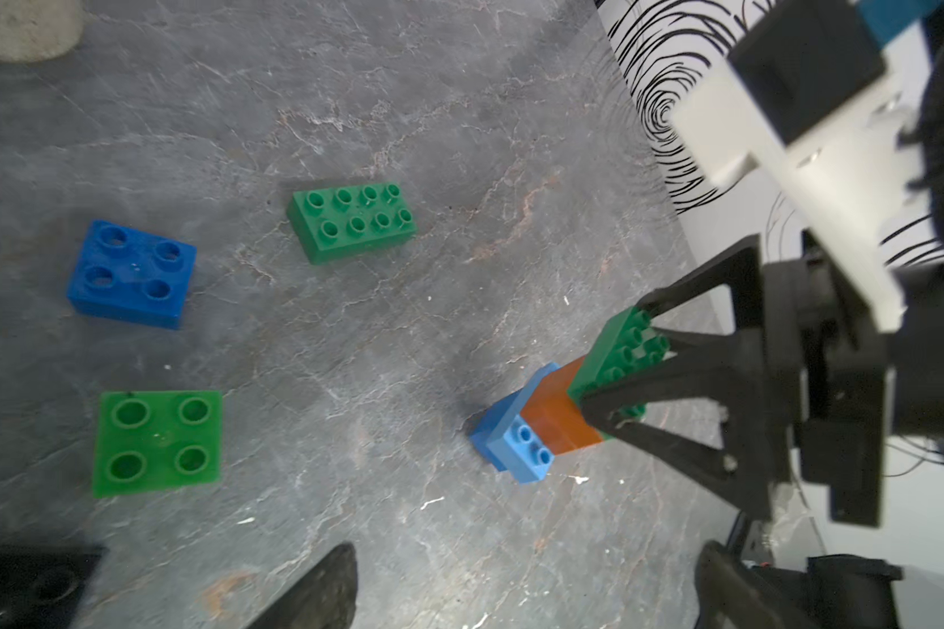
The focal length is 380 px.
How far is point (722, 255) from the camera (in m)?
0.187
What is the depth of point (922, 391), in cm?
11.7
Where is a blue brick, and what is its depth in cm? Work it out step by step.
Location: (133, 270)
Edges: (120, 319), (141, 232)
Apparent size = √((141 − 120)² + (319 − 232)²) = 89 px
Real size ≈ 3.4 cm
Distance from the camera = focal length × real size ÷ apparent size = 380 × 3.4 ÷ 89 = 14.5 cm
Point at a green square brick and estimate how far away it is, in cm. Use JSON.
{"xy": [160, 430], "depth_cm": 13.1}
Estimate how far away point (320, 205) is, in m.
0.207
